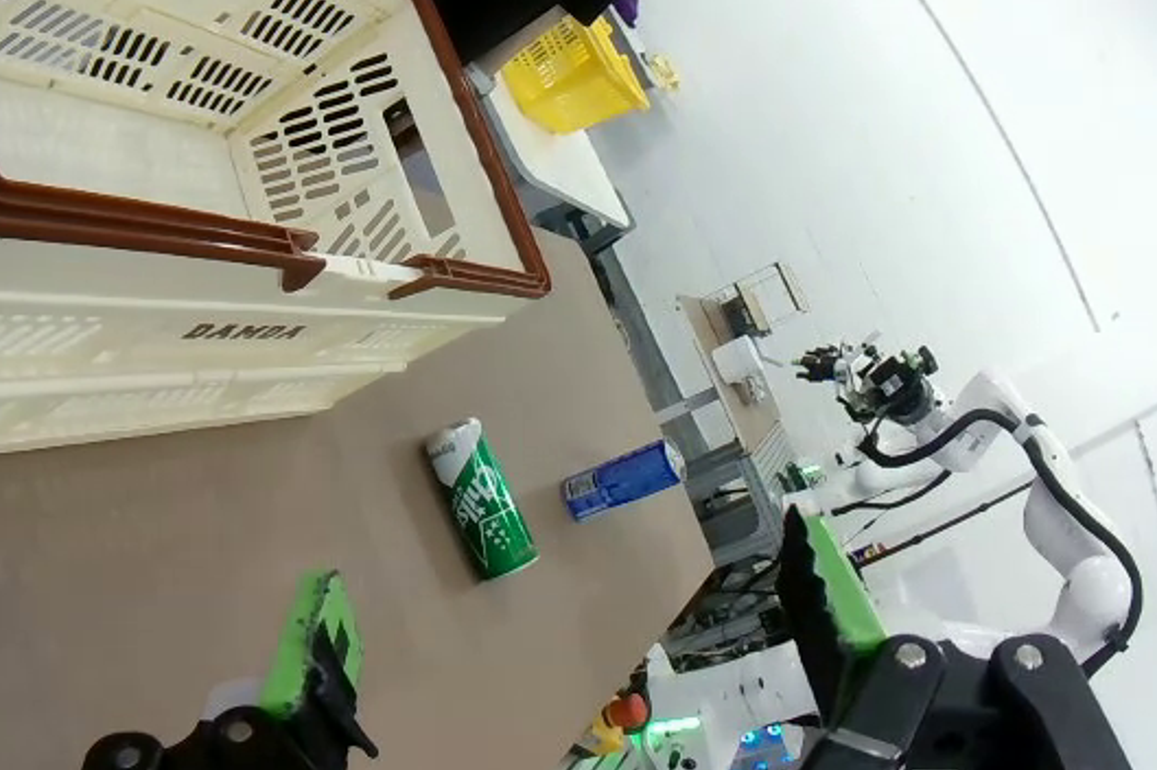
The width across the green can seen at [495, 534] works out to 0.049 meters.
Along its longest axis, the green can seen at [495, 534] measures 0.131 meters.
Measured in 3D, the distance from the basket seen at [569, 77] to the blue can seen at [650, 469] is 1.009 meters.
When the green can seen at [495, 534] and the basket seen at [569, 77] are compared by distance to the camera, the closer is the green can.
